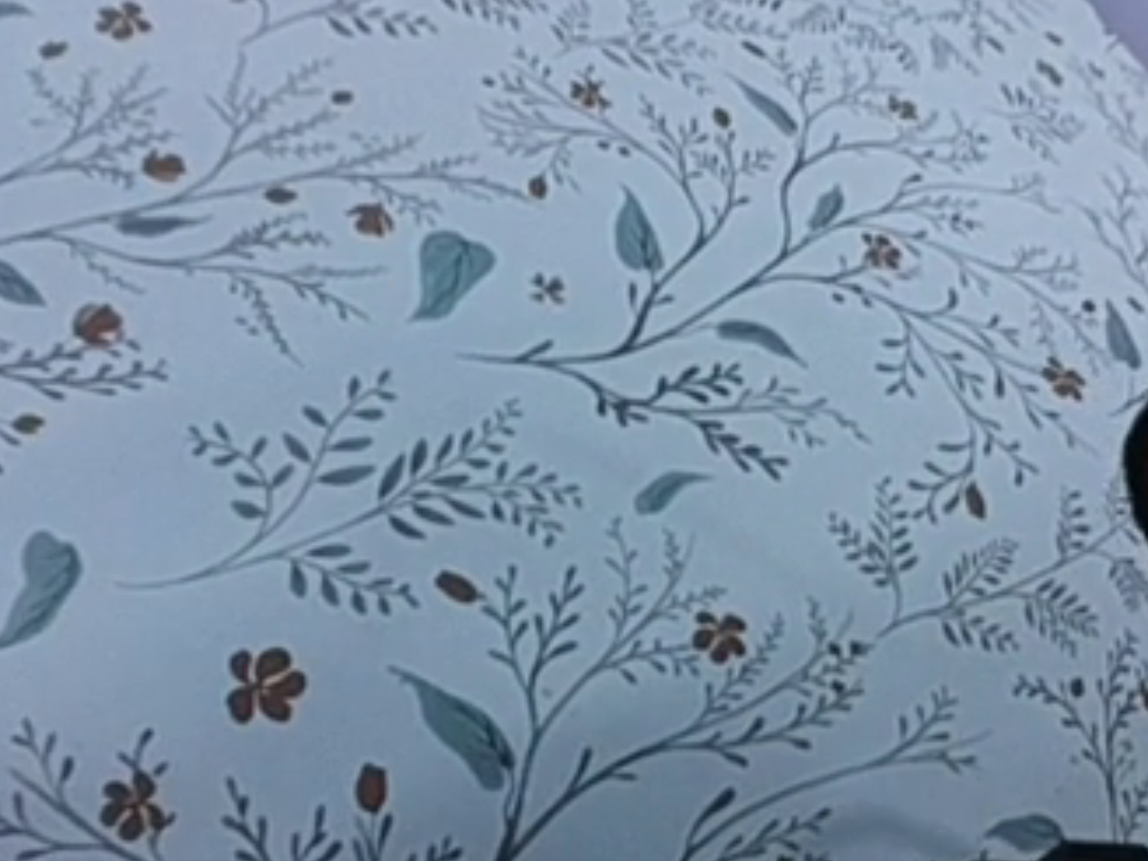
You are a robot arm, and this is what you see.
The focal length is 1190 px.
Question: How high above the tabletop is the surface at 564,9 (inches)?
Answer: Its height is 0.0 in.

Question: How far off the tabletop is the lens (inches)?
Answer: It's 8.7 in up.

